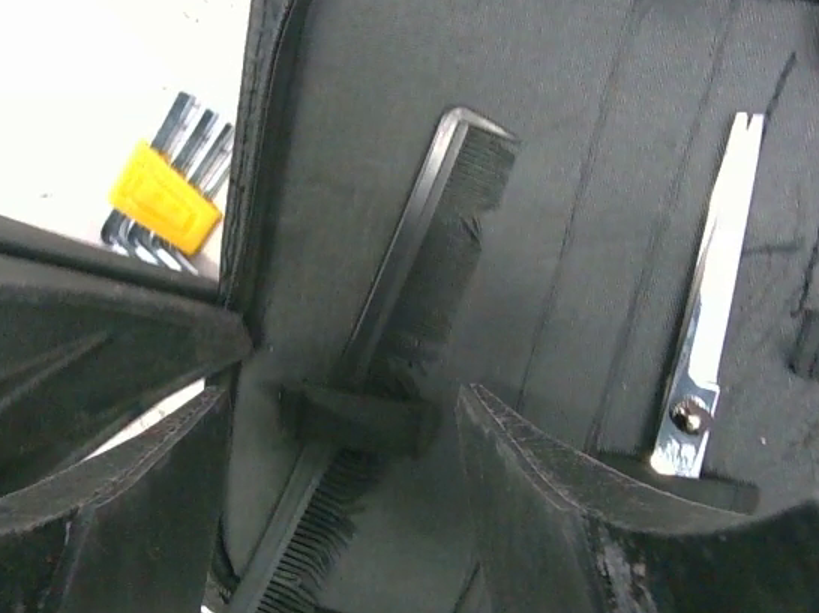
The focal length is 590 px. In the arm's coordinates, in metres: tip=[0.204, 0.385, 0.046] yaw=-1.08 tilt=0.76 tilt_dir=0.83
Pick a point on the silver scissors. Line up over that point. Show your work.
Silver scissors: at (690, 399)
Going straight down, the gripper lands at: (364, 380)
Error right in the image ≈ 0.086 m
Error up in the image ≈ -0.002 m
Image right, in the arm's axes = (cos(yaw), sin(yaw)) = (cos(-1.08), sin(-1.08)) = (0.471, -0.882)
Image up, in the arm's axes = (-sin(yaw), cos(yaw)) = (0.882, 0.471)
Move = error right × image right + error up × image up = 0.086 × (0.471, -0.882) + (-0.002) × (0.882, 0.471) = (0.039, -0.077) m
New position = tip + move = (0.204, 0.385) + (0.039, -0.077) = (0.243, 0.308) m
Length of the move = √(0.039² + (-0.077)²) = 0.086 m
Lined up before the move (within 0.02 m)? 0.086 ≥ 0.02, so no
